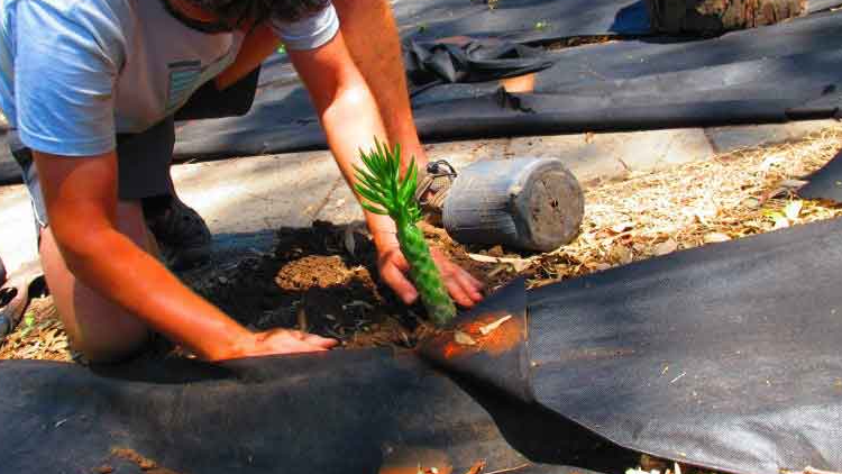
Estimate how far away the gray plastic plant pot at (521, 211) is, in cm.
257.6
